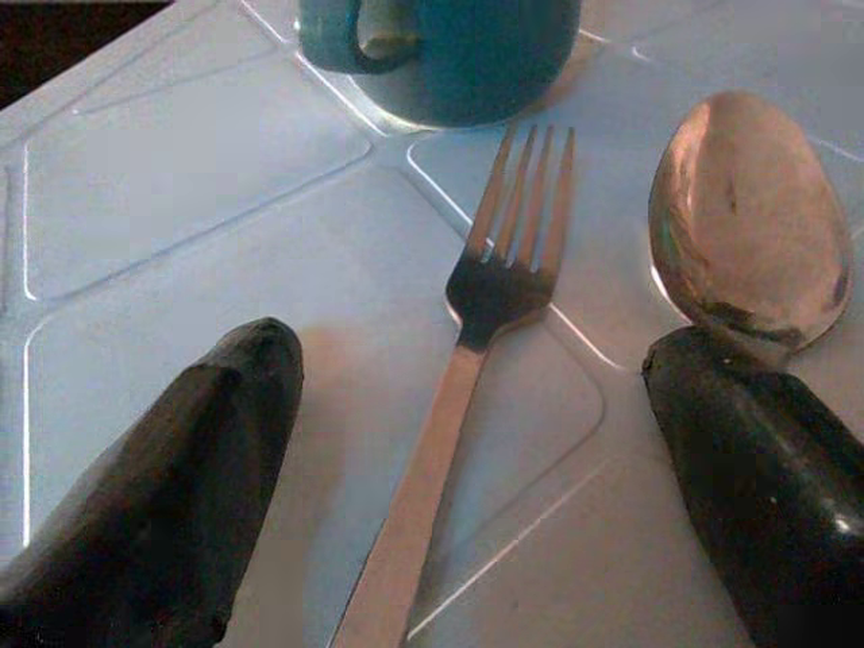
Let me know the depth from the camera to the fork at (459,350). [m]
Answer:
Around 0.108 m.
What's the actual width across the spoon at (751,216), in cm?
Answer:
Around 4.1 cm.
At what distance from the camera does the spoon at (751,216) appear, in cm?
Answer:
Around 10.8 cm.
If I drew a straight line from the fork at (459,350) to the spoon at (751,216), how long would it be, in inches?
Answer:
Around 2.5 in.
